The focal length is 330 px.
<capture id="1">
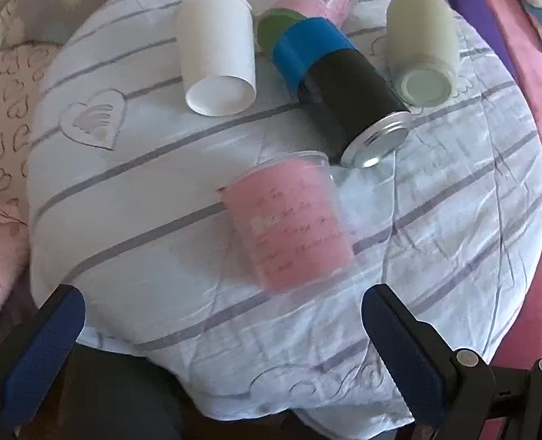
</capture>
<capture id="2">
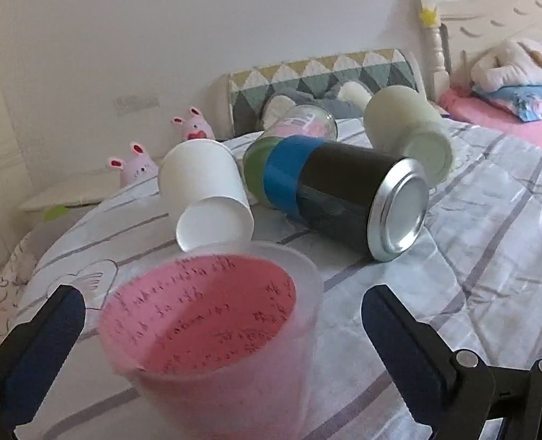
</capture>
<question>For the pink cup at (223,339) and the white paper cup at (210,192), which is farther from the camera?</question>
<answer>white paper cup</answer>
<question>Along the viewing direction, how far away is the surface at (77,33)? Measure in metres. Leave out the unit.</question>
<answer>1.257</answer>
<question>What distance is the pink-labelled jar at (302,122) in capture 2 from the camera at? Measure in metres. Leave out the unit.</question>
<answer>0.301</answer>
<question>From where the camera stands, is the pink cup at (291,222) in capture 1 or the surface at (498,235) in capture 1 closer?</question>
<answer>pink cup at (291,222) in capture 1</answer>
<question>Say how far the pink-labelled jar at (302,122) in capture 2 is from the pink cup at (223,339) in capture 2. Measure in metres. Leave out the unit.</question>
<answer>0.228</answer>
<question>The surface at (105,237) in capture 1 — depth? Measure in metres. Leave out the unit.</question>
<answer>0.212</answer>
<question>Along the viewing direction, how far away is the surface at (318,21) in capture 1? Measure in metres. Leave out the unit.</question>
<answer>0.231</answer>
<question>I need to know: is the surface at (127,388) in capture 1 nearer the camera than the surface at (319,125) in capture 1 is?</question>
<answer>No.</answer>
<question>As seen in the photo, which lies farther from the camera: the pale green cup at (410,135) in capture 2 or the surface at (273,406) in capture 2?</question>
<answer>pale green cup at (410,135) in capture 2</answer>
